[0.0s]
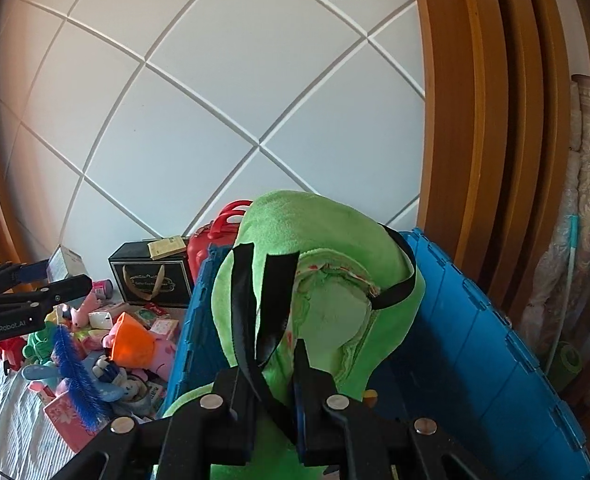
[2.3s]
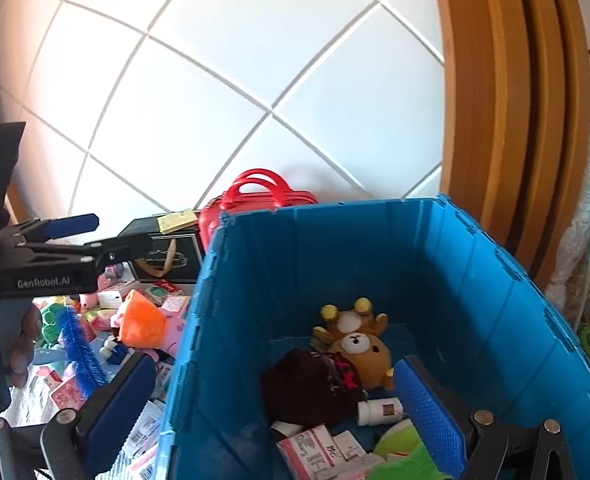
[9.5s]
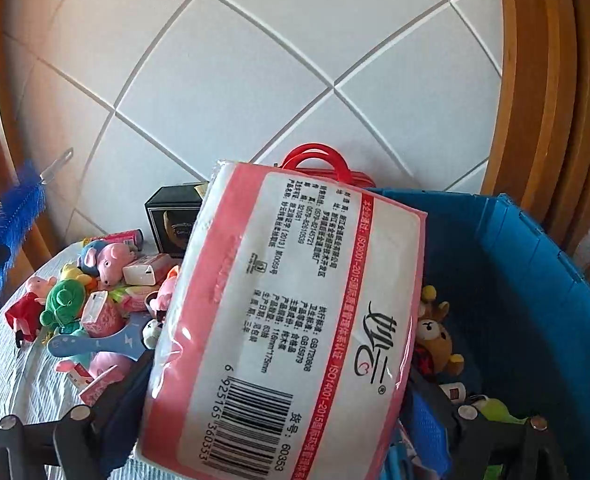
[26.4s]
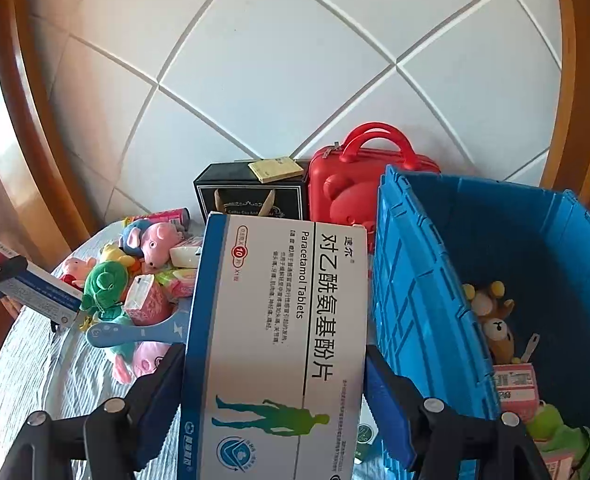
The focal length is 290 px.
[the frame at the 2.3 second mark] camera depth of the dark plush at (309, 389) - 41 centimetres
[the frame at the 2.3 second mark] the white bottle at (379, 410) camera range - 39 centimetres
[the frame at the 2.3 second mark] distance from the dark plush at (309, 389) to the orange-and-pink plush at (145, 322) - 35 centimetres
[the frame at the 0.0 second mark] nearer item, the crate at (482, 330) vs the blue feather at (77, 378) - The crate
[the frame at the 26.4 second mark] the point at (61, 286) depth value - 23 centimetres
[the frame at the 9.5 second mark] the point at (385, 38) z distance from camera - 55 centimetres
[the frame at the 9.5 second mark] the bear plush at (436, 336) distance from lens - 45 centimetres
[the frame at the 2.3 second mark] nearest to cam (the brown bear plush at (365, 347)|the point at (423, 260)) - The brown bear plush at (365, 347)
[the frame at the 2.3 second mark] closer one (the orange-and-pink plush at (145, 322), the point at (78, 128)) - The orange-and-pink plush at (145, 322)
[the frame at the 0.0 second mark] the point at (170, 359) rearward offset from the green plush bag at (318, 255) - 45 centimetres
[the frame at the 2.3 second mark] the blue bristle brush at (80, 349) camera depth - 44 centimetres
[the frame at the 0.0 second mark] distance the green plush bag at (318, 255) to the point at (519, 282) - 98 centimetres
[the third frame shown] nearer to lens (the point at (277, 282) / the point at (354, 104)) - The point at (277, 282)
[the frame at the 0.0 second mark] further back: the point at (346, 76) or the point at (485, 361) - The point at (346, 76)
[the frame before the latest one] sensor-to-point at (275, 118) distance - 69 centimetres
